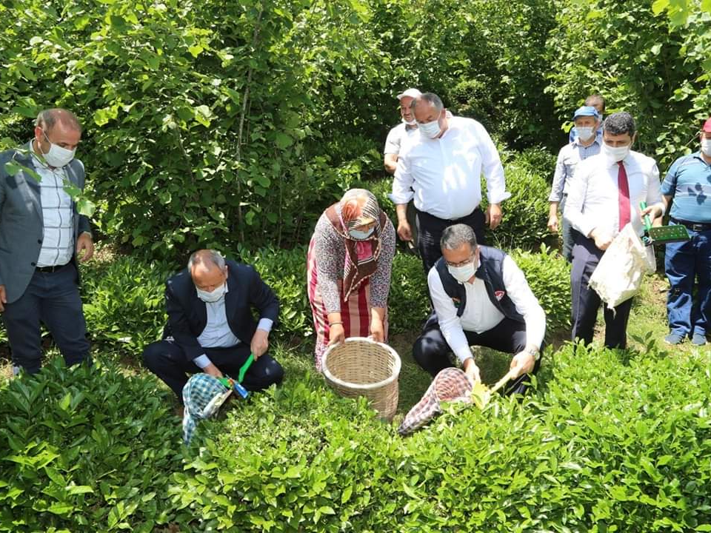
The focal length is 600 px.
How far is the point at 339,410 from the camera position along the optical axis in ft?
10.5

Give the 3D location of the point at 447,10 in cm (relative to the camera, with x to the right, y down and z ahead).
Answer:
(147, -407, 962)

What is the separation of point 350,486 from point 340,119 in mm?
7999

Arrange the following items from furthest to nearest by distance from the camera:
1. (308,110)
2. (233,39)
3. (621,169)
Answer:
(308,110) → (233,39) → (621,169)

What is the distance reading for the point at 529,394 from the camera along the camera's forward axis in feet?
11.9

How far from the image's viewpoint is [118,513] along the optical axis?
8.51ft

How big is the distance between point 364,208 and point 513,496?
2005 mm

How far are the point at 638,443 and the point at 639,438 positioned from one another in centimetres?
2

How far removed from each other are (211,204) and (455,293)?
2443 millimetres

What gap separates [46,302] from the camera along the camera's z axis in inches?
157

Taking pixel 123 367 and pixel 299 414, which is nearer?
pixel 299 414

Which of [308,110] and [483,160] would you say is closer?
[483,160]

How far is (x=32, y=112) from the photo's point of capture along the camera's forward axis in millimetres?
2943

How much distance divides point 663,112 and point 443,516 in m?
4.99

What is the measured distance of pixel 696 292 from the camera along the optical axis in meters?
5.46

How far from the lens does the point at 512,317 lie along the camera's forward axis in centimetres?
408

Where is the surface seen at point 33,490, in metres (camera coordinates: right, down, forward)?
(-1.38, 0.96, 2.59)

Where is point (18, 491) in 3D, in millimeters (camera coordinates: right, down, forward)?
(-1397, 933, 2504)

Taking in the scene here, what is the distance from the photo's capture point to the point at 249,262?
5.27 metres

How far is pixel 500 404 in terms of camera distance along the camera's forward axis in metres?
3.26

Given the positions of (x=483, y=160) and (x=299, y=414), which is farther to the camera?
(x=483, y=160)

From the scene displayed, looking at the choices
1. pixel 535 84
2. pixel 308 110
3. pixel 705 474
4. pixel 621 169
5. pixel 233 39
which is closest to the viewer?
pixel 705 474

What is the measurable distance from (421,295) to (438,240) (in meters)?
0.75
